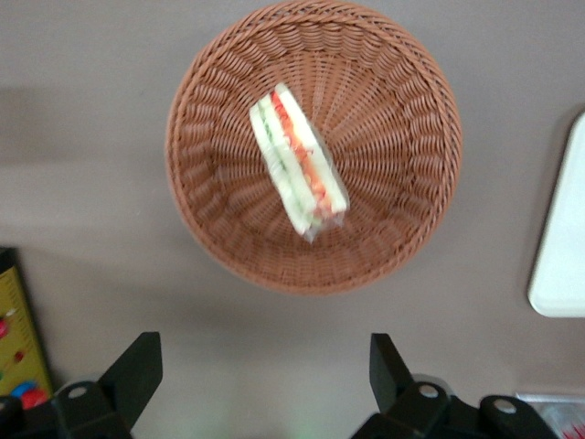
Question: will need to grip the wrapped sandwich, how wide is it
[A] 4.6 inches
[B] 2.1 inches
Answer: B

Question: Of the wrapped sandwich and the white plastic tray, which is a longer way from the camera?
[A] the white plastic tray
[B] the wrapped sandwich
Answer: A

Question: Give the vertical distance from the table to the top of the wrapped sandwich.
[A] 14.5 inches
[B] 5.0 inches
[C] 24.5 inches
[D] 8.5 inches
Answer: B

